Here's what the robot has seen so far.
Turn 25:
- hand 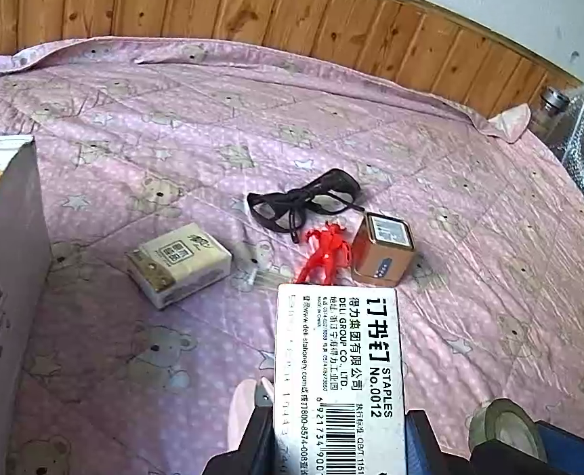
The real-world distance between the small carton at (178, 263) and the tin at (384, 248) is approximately 0.180 m.
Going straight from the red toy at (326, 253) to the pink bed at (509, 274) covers 0.255 m.
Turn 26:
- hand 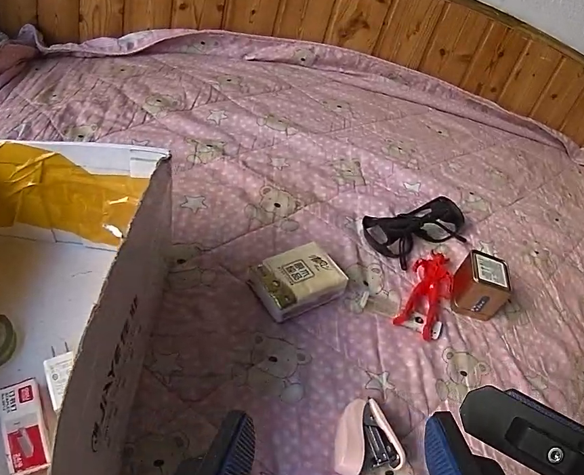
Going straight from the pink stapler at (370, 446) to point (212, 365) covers 0.138 m.
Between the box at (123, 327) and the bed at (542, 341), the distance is 0.421 m.
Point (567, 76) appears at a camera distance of 0.695 m.
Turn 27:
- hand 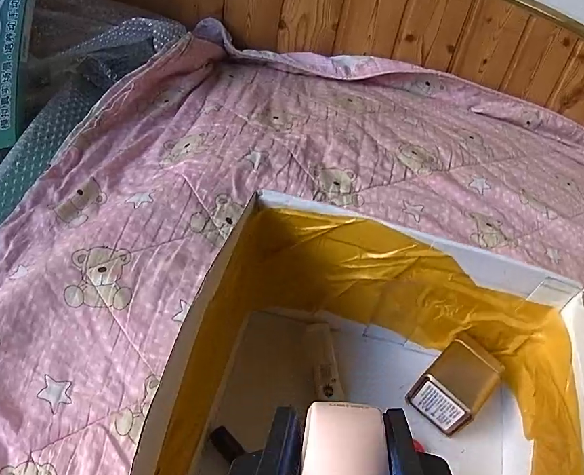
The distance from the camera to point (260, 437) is 0.254 m.
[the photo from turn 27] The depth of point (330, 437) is 0.097 m.
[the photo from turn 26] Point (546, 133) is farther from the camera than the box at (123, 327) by 0.539 m.
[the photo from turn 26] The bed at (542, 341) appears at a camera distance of 0.397 m.
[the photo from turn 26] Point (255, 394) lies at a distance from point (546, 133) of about 0.832 m.
